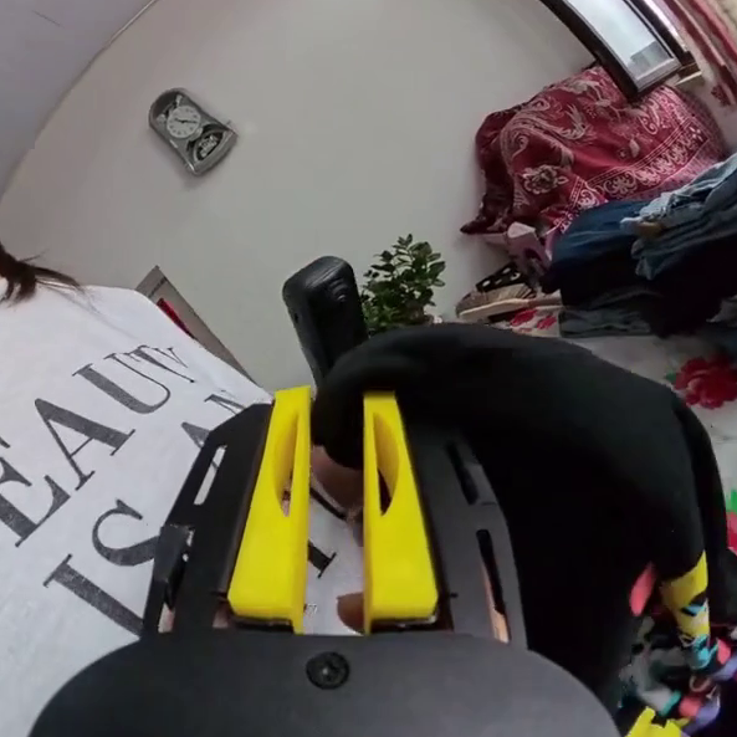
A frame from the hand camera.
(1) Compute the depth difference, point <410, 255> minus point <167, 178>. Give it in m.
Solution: -0.3 m
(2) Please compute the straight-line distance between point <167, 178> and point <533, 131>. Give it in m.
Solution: 1.7 m
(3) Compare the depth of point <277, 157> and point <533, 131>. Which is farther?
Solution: Point <277, 157>
